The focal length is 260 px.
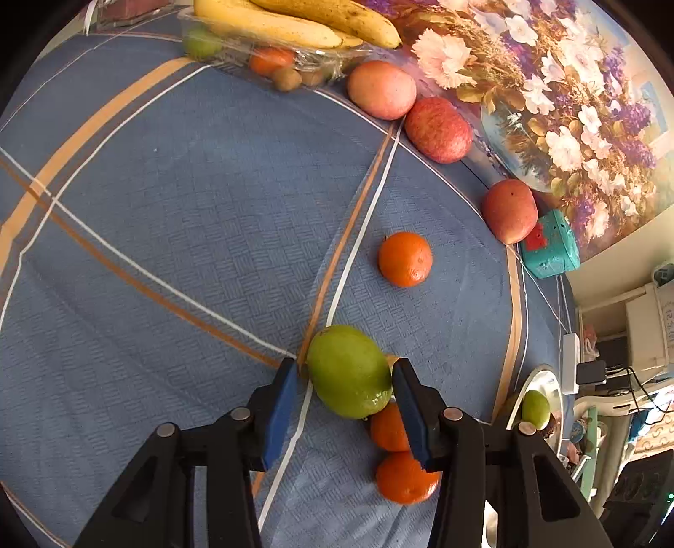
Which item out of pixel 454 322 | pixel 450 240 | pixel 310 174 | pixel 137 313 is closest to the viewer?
pixel 137 313

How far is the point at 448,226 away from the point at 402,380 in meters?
0.165

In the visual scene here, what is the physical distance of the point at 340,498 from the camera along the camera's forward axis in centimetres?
11.7

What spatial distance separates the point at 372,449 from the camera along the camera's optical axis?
135mm

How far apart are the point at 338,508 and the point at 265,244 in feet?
0.523

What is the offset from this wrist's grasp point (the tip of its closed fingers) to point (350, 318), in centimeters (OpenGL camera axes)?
(0.6, 2.2, -1.9)

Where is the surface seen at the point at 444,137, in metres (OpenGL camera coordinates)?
(0.102, 0.156, -0.204)

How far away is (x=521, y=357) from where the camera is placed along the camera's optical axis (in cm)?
22.9

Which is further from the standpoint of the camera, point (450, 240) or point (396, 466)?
point (450, 240)

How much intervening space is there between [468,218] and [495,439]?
0.749 feet

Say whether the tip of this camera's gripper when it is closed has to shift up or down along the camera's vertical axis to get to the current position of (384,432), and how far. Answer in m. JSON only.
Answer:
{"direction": "down", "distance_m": 0.036}

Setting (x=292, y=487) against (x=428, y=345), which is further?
(x=428, y=345)

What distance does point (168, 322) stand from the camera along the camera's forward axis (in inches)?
4.03

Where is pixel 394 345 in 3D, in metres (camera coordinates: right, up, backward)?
(0.033, -0.031, -0.159)

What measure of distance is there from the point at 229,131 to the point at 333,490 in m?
0.235

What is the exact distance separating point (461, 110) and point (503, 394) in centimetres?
32.2

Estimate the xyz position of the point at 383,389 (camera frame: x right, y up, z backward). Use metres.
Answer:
(0.020, -0.043, -0.113)

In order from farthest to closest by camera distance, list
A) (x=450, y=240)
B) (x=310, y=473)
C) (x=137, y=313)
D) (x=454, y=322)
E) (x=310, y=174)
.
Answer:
(x=450, y=240) > (x=454, y=322) > (x=310, y=174) > (x=310, y=473) > (x=137, y=313)

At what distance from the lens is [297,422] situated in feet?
0.393

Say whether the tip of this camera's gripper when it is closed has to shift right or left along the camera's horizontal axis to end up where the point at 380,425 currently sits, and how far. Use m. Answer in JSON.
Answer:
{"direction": "right", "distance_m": 0.021}

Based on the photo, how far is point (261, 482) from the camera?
0.335 feet

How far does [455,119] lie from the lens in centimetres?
19.6

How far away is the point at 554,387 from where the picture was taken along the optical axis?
232mm

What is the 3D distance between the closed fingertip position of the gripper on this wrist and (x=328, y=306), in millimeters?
33

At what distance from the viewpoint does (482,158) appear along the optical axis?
0.884 ft

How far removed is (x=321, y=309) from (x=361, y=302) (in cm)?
2.7

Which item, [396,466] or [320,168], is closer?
[396,466]
